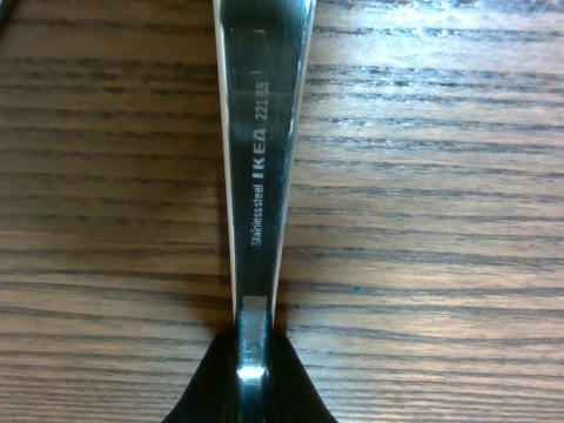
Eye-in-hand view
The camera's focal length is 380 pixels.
Need depth of the surface at x=139, y=213 from the camera. (Unit: mm)
The depth is 80 mm.
What's the length of the vector from the surface at x=189, y=398 to the surface at x=139, y=213? (Unit: mm)
Close to 39 mm.
Camera-to-surface at x=472, y=320 range? (Unit: mm)
About 96 mm from the camera.
From the surface at x=440, y=106, how far is the surface at x=472, y=320? (Unit: mm)
Roughly 54 mm in a straight line.
The surface at x=179, y=197: less than 42 mm from camera? Write 1 for yes and 0 for no.
0
What's the camera depth reading for the surface at x=440, y=106? (Unit: mm)
Somewhere near 73 mm.
